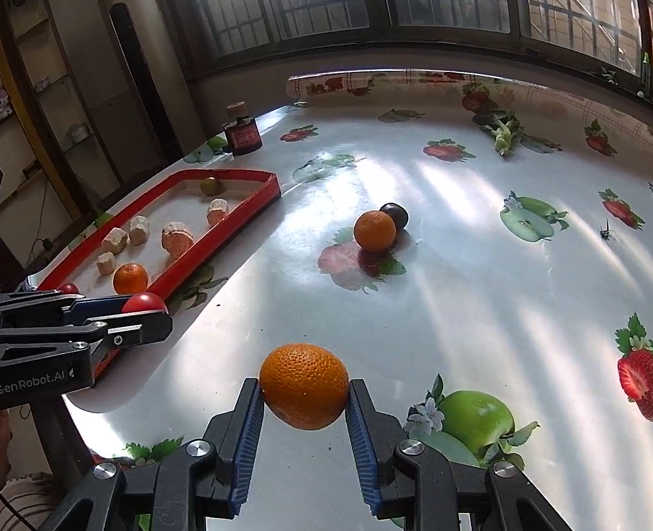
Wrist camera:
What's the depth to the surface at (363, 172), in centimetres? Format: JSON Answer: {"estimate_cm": 39.0}
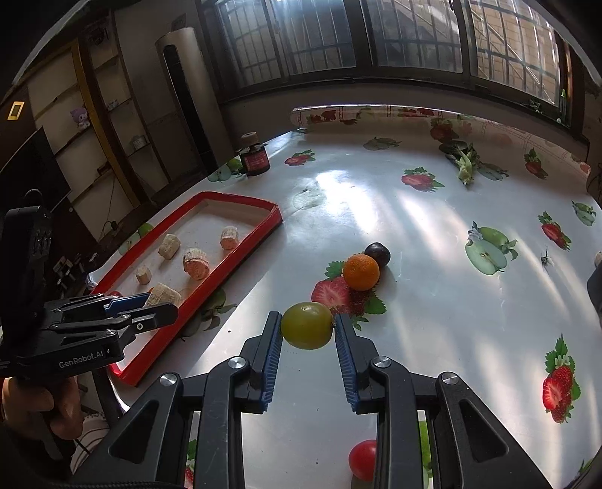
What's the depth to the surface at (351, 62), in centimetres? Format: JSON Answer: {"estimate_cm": 111.8}
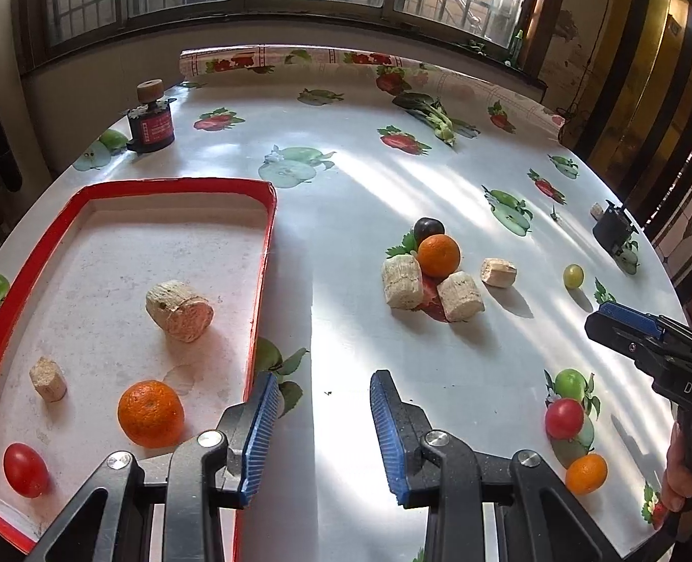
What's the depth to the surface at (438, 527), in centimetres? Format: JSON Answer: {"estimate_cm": 4.7}
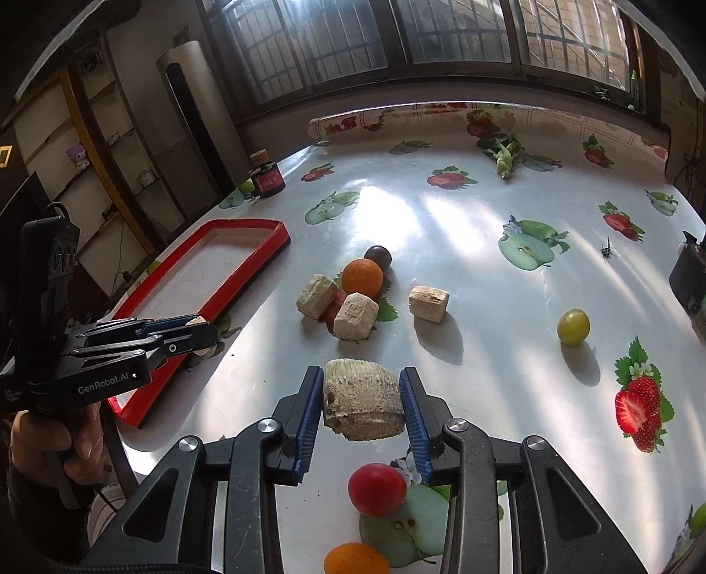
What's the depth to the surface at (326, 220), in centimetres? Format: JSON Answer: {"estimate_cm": 35.5}
